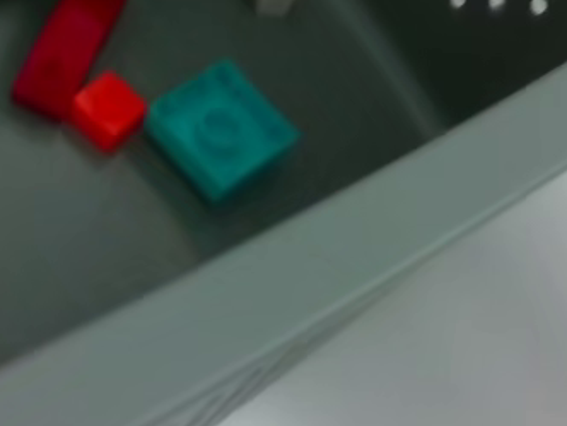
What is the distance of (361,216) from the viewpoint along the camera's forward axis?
0.106m

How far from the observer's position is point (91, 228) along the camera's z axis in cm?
26.9

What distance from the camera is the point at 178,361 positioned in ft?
0.296

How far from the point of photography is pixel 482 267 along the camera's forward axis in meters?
0.316

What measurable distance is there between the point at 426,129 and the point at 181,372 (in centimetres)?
25.1

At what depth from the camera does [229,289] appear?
96 millimetres

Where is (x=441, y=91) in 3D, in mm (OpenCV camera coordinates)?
(49, -38, 332)

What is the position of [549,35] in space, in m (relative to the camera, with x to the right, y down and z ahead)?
(0.073, -0.050, 0.301)

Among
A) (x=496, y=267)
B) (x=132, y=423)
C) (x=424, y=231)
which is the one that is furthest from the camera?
(x=496, y=267)

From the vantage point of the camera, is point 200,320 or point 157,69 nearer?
point 200,320

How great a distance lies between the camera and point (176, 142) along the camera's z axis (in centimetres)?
28.2

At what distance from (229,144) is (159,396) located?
202 mm

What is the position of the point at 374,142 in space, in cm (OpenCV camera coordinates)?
(2.8, -2.1, 32.1)

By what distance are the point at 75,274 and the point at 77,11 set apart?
0.075 meters

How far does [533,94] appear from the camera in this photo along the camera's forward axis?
12.5 cm

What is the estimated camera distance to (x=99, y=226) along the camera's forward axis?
270 millimetres

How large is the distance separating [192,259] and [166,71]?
0.062 metres

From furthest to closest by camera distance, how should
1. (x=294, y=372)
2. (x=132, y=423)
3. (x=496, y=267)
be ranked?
(x=496, y=267) → (x=294, y=372) → (x=132, y=423)

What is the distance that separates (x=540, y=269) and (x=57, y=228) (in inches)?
5.85

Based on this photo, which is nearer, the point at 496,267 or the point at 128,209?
the point at 128,209

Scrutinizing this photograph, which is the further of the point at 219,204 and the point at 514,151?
the point at 219,204

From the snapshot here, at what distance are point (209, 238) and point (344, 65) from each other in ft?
0.272

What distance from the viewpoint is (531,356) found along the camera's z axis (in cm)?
30.7
